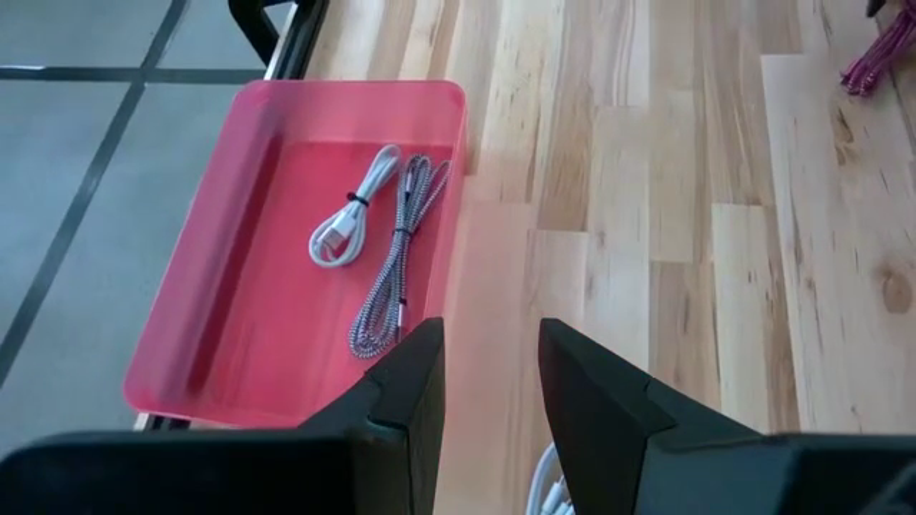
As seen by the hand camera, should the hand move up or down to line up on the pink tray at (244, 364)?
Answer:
down
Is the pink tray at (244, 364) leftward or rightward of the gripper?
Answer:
left
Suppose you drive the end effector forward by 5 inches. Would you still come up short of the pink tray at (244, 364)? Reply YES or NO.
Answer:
YES
